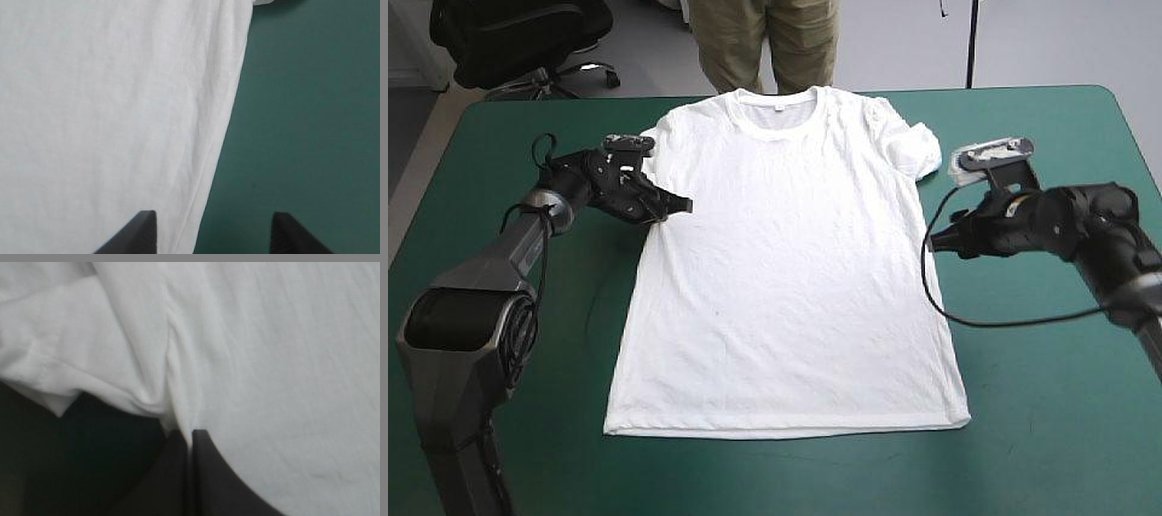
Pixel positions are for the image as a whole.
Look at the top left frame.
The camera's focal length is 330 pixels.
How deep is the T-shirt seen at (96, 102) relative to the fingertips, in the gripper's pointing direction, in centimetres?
17.7
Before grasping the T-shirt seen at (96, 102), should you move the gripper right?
No.
